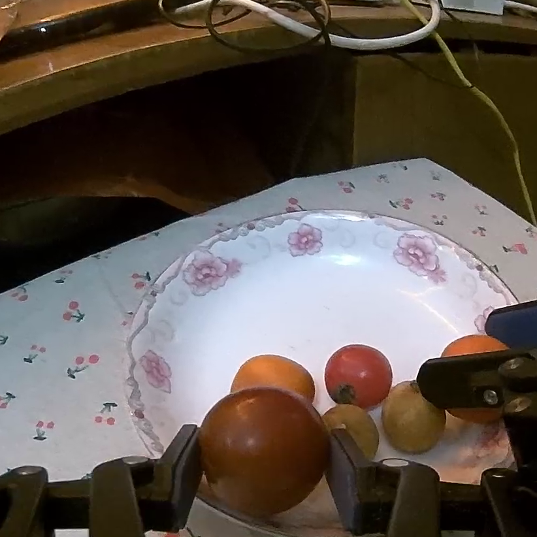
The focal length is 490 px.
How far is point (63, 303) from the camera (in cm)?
28.0
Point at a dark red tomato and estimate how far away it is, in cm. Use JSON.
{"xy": [264, 450], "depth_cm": 13.3}
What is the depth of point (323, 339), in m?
0.241
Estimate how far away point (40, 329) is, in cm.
26.7
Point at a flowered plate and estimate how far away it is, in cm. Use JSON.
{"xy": [325, 277], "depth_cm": 26.7}
